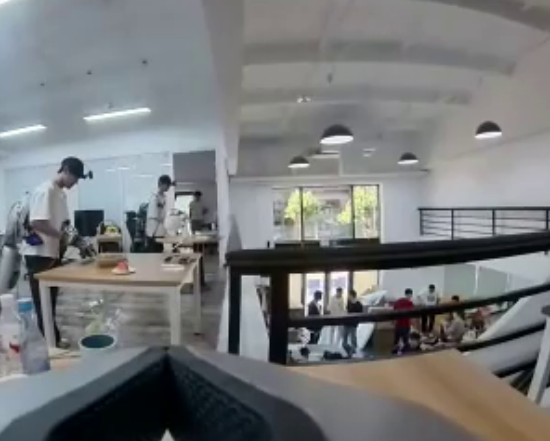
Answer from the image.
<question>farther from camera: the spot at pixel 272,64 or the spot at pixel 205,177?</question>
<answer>spot at pixel 205,177</answer>
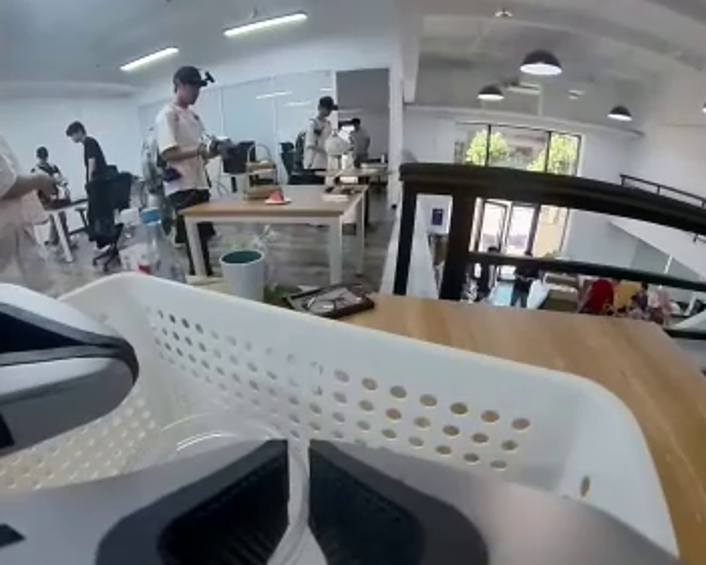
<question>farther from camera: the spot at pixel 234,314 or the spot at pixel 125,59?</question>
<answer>spot at pixel 125,59</answer>
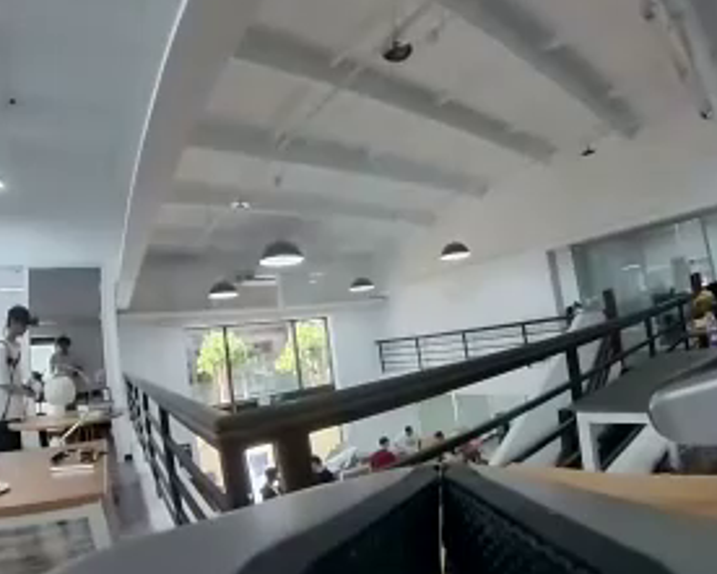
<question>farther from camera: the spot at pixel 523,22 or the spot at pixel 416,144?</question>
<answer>spot at pixel 416,144</answer>
